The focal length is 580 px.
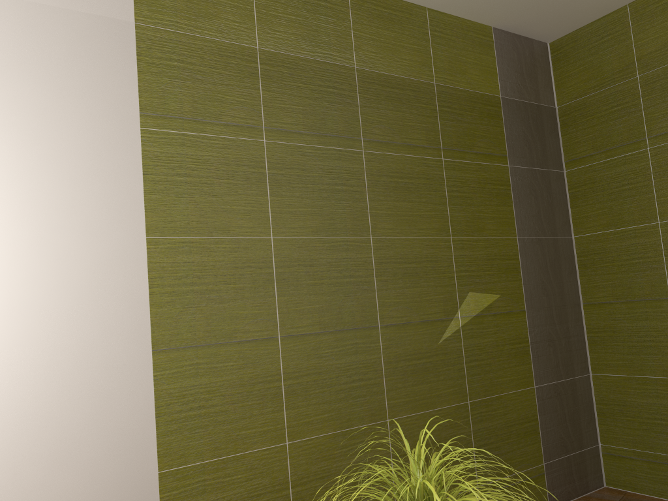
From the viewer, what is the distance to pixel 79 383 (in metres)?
1.94

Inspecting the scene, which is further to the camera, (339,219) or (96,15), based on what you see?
(339,219)

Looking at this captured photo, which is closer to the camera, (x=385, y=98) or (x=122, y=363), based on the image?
(x=122, y=363)

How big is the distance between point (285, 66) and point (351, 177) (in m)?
0.57

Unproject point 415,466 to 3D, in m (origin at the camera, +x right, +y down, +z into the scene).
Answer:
(0.19, 0.51, 1.37)

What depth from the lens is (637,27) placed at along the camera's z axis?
3.23 meters

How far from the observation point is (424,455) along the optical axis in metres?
1.37

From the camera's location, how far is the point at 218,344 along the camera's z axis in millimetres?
2224

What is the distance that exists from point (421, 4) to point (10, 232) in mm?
2315

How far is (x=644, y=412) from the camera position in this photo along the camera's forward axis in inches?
127

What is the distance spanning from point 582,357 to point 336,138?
2.04m

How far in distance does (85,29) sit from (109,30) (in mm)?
85

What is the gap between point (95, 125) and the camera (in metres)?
2.08

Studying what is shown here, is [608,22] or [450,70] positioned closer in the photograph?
[450,70]

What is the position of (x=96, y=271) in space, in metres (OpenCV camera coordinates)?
(-0.83, 0.07, 2.02)

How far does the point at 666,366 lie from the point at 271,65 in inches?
102

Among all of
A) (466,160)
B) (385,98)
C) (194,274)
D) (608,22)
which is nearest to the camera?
(194,274)

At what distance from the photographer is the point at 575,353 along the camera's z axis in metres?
3.44

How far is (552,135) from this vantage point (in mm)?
3598

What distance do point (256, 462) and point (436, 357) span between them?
1.04 metres

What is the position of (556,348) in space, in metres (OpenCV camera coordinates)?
(1.29, 0.57, 3.35)

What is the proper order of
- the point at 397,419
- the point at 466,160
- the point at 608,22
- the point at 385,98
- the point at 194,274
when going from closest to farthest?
1. the point at 194,274
2. the point at 397,419
3. the point at 385,98
4. the point at 466,160
5. the point at 608,22

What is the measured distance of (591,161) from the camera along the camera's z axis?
3.48 m
